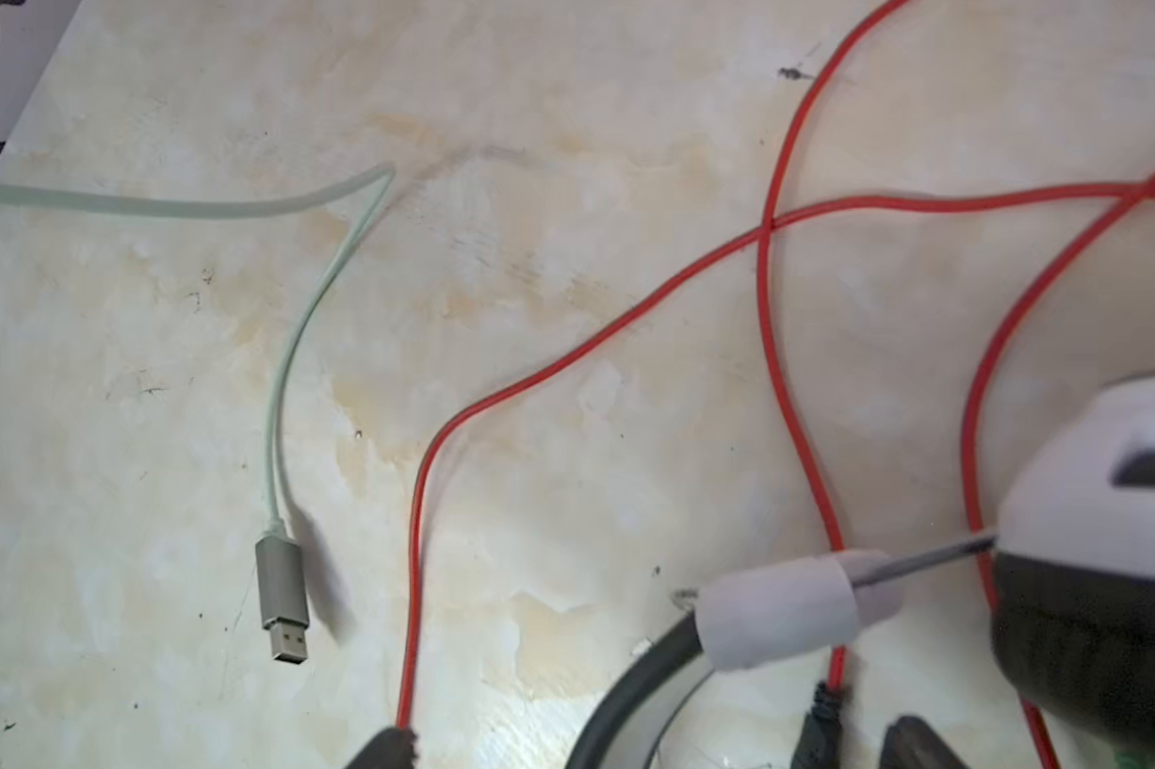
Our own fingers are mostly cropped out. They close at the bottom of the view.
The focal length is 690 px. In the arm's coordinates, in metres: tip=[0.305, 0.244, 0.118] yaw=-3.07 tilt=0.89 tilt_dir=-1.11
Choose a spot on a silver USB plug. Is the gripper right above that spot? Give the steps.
Silver USB plug: at (284, 599)
Where the gripper would land: (802, 691)
Offset right in the image ≈ -0.191 m
Offset up in the image ≈ 0.025 m
Image right, in the arm's axes = (cos(yaw), sin(yaw)) = (cos(-3.07), sin(-3.07)) = (-0.997, -0.072)
Image up, in the arm's axes = (-sin(yaw), cos(yaw)) = (0.072, -0.997)
Move = offset right * image right + offset up * image up = -0.191 * (-0.997, -0.072) + 0.025 * (0.072, -0.997) = (0.192, -0.011) m
New position = tip + move = (0.305, 0.244) + (0.192, -0.011) = (0.497, 0.233) m
Length of the move = sqrt(0.192^2 + (-0.011)^2) = 0.192 m
Lined up (within 0.02 m)? 0.192 >= 0.02, so no
